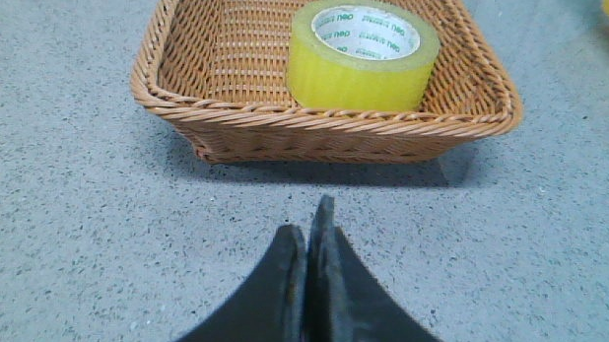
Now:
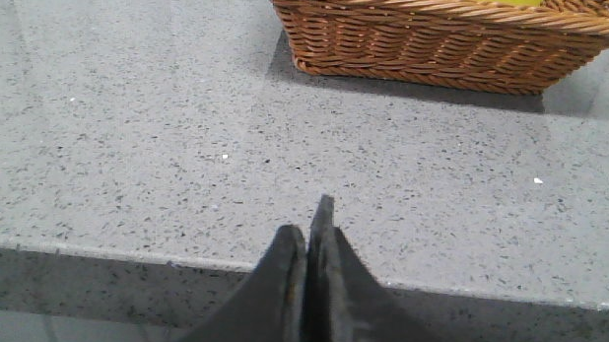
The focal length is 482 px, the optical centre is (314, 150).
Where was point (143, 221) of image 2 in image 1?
out of view
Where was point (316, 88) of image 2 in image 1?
[216, 183]
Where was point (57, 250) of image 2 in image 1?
out of view
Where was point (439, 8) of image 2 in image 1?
[323, 126]
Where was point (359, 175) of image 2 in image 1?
hidden
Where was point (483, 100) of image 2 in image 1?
[378, 174]
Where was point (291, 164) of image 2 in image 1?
[188, 308]
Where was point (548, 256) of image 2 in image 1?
out of view
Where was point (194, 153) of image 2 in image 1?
[91, 310]
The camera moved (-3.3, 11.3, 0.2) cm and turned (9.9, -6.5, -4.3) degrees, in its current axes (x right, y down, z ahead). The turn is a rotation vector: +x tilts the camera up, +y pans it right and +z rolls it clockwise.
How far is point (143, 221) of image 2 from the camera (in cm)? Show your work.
In image 1: out of view, so can't triangulate
Estimated depth ≈ 19.5 cm
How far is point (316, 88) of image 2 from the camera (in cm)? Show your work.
In image 1: (216, 183)
Lens distortion: small
Corrected for the turn = (216, 183) rotated by (-9.9, 6.5, 4.3) degrees = (265, 262)
Parallax in y = 262 - 88 = 174 px
Pixels from centre = 262 - 150 = 112 px
Depth = (focal length · move down - pixels from centre · move ahead) / parallax = (482 · 11.3 - 112 · 0.2) / 174 = (5446.6 - 22.4) / 174 = 5424.2 / 174 = 31.2 cm
